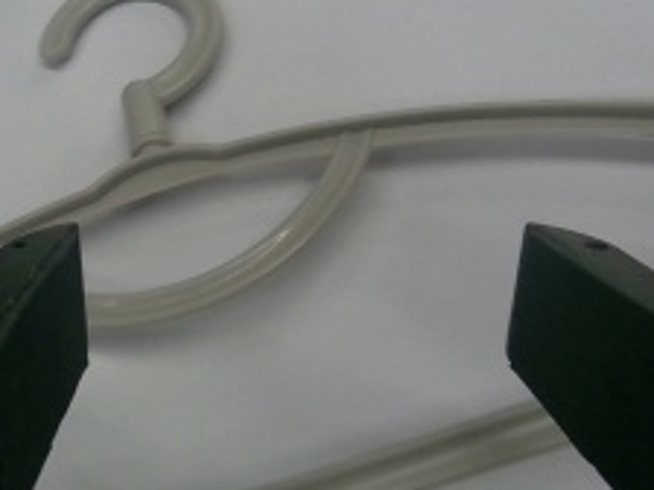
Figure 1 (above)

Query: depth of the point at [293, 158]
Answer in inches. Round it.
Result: Roughly 7 inches.
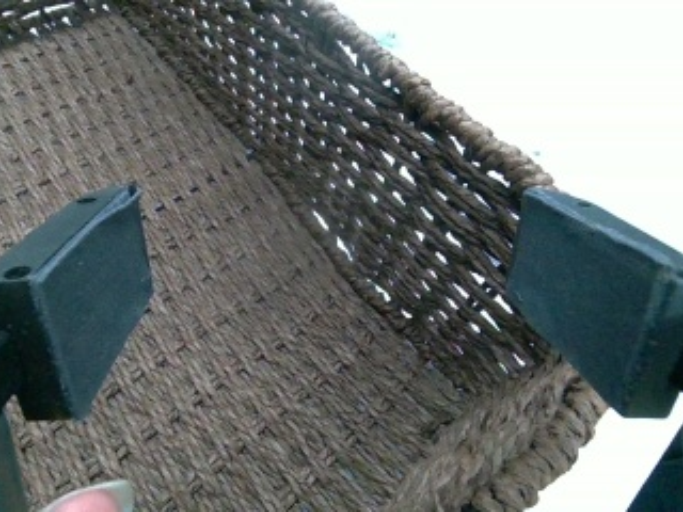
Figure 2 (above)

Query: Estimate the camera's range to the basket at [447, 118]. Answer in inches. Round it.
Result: I'd estimate 6 inches.
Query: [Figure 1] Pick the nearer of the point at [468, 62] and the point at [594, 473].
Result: The point at [594, 473] is nearer the lens.
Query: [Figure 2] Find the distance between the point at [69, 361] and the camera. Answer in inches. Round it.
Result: Around 3 inches.
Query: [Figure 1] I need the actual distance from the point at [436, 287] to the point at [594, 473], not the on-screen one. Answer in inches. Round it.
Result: Somewhere around 2 inches.
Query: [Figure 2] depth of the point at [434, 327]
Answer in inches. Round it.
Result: Approximately 9 inches.
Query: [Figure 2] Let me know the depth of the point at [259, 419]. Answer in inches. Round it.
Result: The point at [259, 419] sits about 8 inches away.
